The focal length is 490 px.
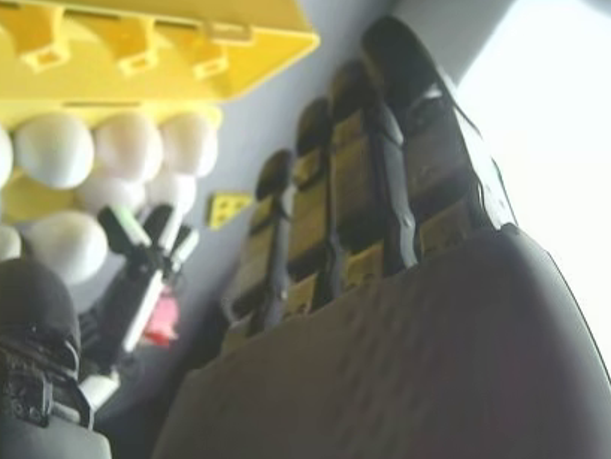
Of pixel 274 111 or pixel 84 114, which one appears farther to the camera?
pixel 274 111

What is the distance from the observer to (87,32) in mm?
245

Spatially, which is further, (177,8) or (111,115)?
(111,115)

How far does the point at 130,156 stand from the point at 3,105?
0.071 m

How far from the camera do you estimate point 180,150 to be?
31.8cm

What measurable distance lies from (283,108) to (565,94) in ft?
0.703

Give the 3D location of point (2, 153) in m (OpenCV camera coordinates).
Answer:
(-0.151, -0.038, 0.236)

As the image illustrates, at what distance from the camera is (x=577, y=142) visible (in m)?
0.340

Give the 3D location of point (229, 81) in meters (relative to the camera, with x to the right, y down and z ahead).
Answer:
(-0.050, -0.098, 0.320)

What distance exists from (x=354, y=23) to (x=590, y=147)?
0.196 m

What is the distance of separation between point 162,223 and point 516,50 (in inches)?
10.58

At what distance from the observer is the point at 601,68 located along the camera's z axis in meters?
0.312

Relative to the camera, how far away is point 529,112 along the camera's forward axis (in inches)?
13.85

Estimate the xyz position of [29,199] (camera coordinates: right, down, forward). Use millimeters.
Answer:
(-176, -19, 302)

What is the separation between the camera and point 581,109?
1.080ft

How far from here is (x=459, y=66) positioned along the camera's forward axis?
0.368m

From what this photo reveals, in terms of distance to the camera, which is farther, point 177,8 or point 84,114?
point 84,114

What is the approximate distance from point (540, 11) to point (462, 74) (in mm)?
63

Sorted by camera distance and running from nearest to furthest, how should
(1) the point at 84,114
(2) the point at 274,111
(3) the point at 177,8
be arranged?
(3) the point at 177,8 < (1) the point at 84,114 < (2) the point at 274,111

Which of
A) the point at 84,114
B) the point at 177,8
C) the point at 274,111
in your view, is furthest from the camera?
the point at 274,111

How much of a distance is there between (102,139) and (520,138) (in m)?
0.286

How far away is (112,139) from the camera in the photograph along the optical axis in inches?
11.18

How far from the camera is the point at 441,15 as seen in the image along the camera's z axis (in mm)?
376
